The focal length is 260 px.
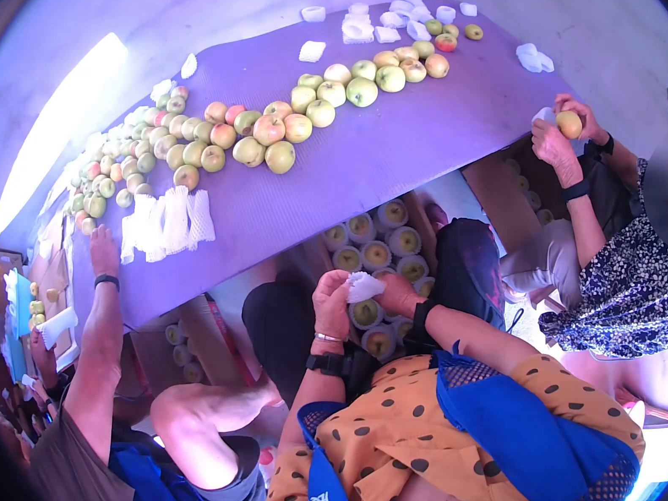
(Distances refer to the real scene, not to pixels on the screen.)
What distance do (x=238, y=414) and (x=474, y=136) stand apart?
2.559 feet

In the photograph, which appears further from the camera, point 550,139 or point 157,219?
point 157,219

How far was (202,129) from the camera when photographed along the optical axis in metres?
0.519

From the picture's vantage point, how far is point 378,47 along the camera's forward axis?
592 millimetres

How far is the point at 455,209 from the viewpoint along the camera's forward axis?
849 mm

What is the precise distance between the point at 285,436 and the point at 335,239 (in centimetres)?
53.3

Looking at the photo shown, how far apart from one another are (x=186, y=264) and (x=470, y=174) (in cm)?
87.0

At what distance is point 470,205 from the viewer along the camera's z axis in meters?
0.841

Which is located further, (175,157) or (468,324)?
(175,157)

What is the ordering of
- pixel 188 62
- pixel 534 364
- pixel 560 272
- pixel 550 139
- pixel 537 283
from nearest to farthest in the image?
1. pixel 534 364
2. pixel 550 139
3. pixel 560 272
4. pixel 537 283
5. pixel 188 62

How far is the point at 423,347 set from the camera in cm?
42.1

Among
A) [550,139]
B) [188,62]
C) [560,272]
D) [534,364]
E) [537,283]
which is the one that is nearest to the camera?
[534,364]

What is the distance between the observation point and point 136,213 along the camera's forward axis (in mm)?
504

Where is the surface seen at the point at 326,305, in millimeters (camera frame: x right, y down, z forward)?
(-12, 87, 404)

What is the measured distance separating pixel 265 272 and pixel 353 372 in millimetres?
589

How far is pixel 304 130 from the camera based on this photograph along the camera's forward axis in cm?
47.2

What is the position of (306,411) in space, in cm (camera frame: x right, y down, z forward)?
(-4.0, 21.6, 30.0)

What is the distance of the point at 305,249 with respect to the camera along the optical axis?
768 mm

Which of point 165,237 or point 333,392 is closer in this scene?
point 333,392

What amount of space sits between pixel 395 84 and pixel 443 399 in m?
0.603

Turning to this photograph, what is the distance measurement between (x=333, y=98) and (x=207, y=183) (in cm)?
33.7

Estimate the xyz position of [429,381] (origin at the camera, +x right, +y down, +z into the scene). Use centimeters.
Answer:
(11.5, 16.1, 27.3)

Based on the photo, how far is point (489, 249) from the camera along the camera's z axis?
1.292 feet
